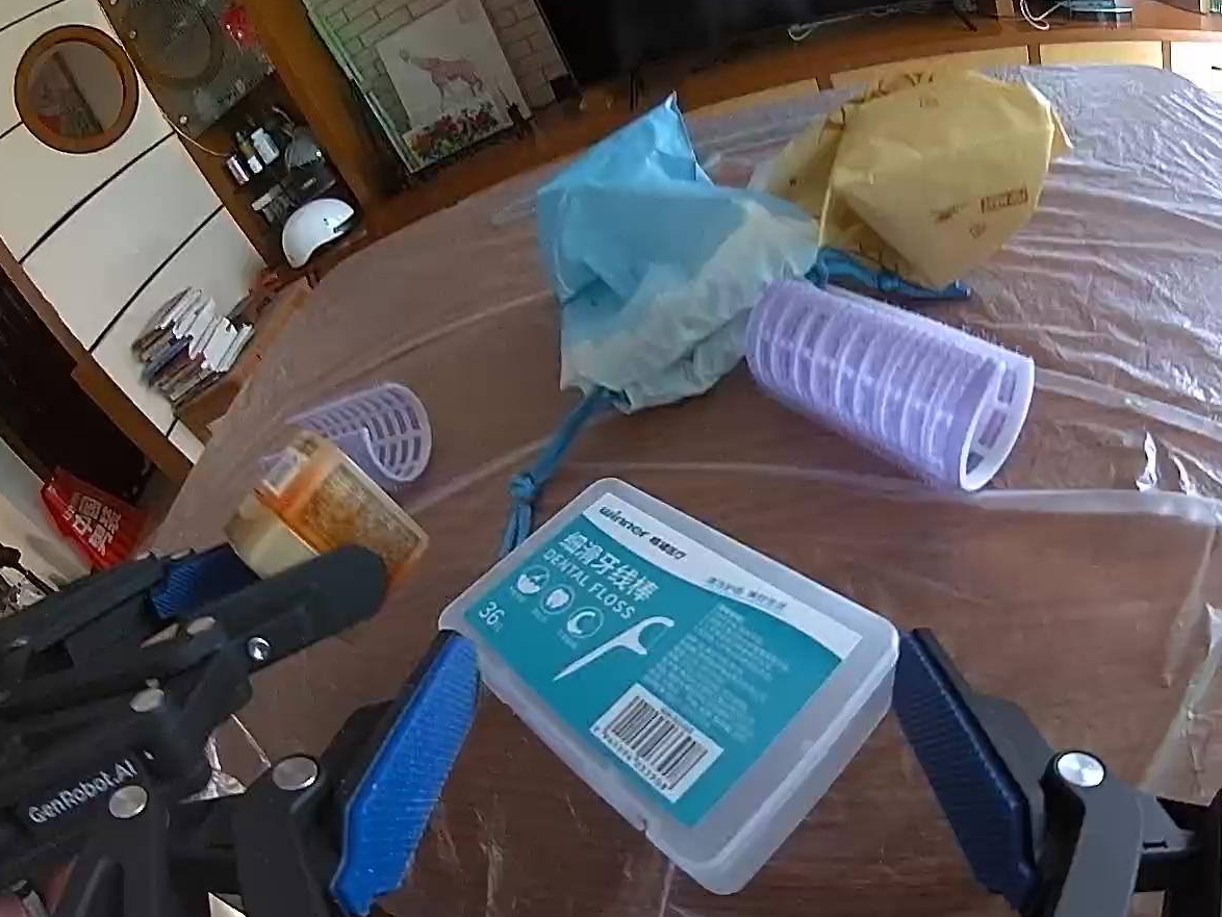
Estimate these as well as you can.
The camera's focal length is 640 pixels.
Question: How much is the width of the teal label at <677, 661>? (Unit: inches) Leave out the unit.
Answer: 1.7

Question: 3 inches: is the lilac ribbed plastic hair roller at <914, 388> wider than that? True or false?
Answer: False.

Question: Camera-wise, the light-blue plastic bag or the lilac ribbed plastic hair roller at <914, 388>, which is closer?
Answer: lilac ribbed plastic hair roller

